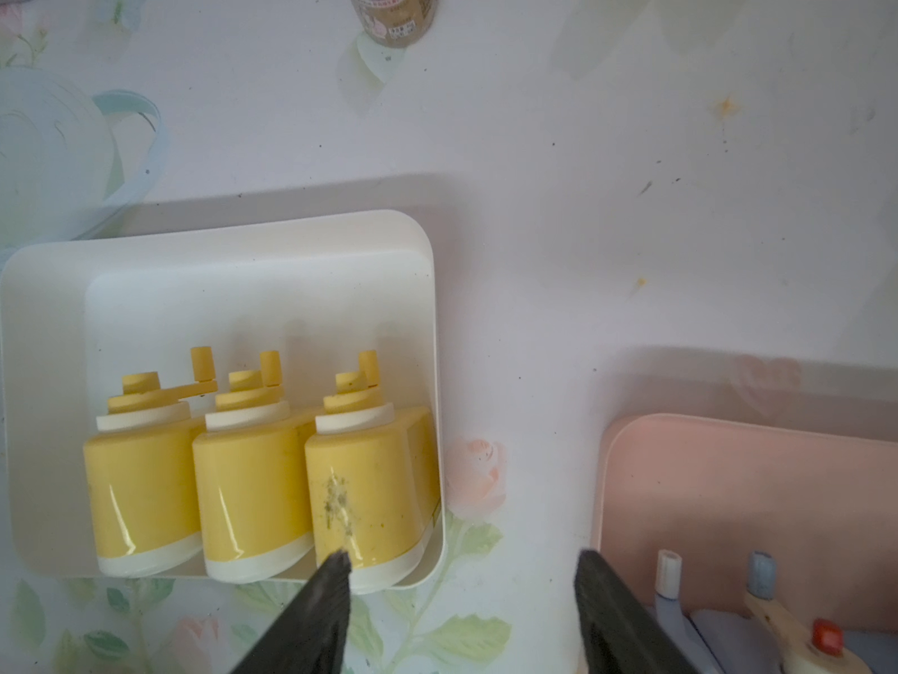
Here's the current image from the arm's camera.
Is the gap between the fingertips and the white tray located at x=321, y=288 smaller than 300 millimetres? Answer yes or no. Yes
Determine whether the pink tray located at x=867, y=513 is positioned to the right of the gripper in the frame. Answer yes or no. Yes
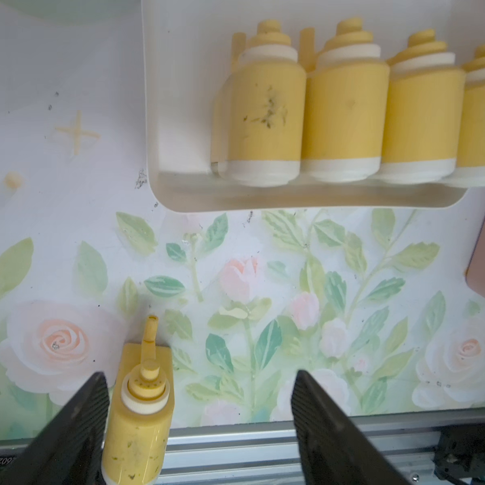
Is the gap between the fingertips and the white tray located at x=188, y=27 smaller than 300 millimetres? Answer yes or no. Yes
Determine whether the yellow sharpener is positioned to the right of the gripper in the frame. Answer yes or no. No
